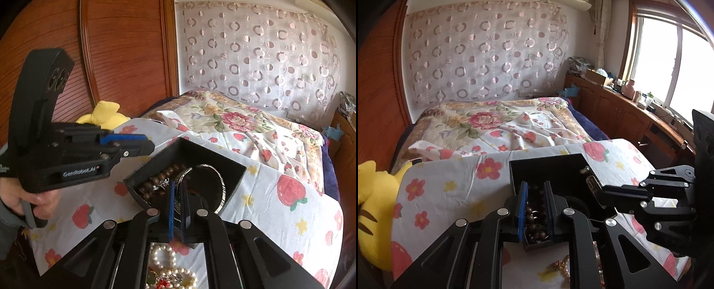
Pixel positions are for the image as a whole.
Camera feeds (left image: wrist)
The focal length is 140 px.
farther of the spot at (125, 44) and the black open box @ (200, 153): the spot at (125, 44)
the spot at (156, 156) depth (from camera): 0.22m
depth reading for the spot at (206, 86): 1.98m
